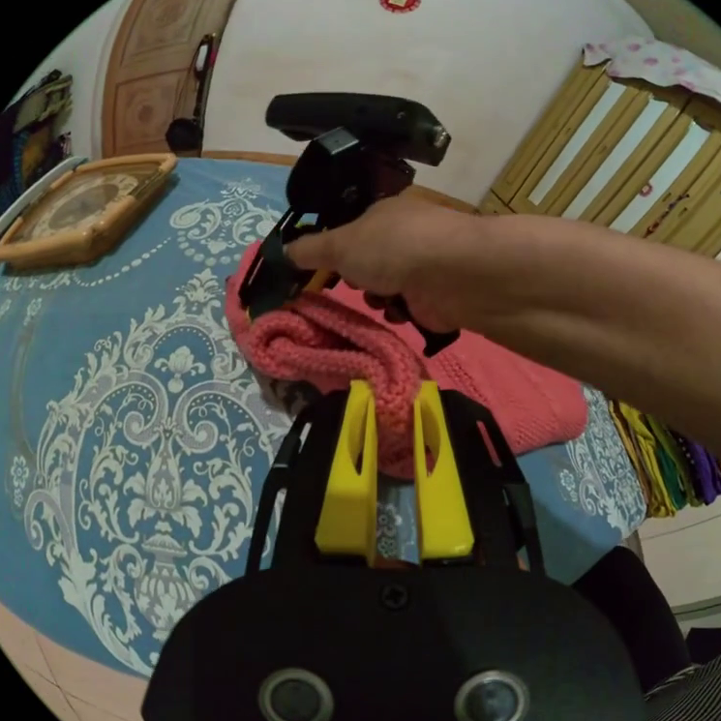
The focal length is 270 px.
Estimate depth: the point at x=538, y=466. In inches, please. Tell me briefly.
Depth: 18.1 inches.

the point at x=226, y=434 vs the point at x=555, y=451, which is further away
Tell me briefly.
The farther one is the point at x=555, y=451.

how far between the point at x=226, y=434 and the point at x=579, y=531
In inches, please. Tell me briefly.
roughly 28.4 inches

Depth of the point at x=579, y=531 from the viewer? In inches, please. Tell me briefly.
Estimated at 15.1 inches.

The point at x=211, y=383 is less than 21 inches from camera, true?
Yes.

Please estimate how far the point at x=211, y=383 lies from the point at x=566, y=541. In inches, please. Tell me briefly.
I get 29.2 inches.

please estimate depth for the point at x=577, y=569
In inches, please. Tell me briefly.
13.1 inches.

